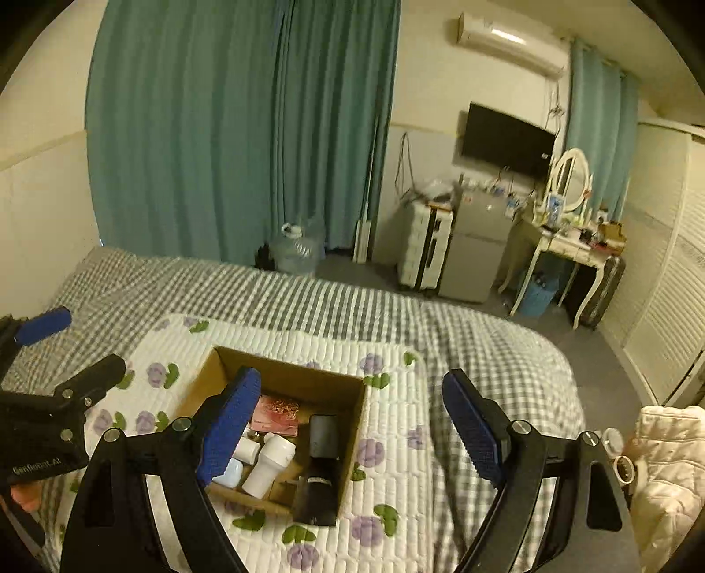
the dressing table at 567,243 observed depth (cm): 140.9
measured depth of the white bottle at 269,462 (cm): 30.0
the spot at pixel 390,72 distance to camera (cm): 148.0
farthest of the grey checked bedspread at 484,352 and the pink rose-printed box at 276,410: grey checked bedspread
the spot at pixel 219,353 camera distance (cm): 35.1
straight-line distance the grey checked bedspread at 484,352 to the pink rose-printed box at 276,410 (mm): 375
